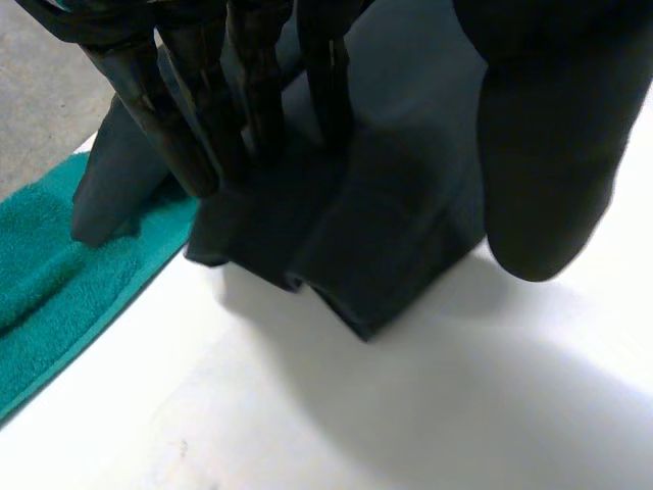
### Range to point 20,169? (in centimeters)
approximately 56.9 cm

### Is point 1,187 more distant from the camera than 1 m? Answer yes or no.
no

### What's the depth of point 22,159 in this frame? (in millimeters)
approximately 567 mm

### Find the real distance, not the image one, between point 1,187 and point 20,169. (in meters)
approximately 0.034 m

